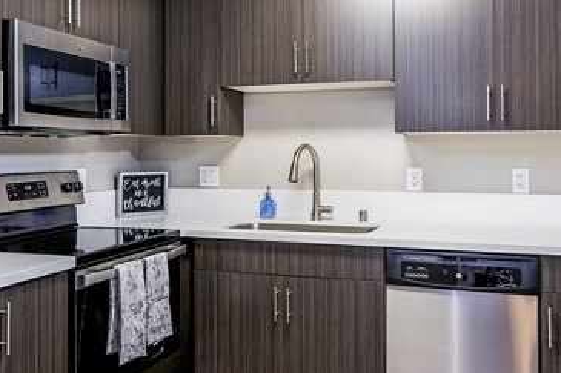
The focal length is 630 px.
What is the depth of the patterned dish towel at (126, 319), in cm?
234.4
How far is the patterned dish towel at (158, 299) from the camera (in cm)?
253.5
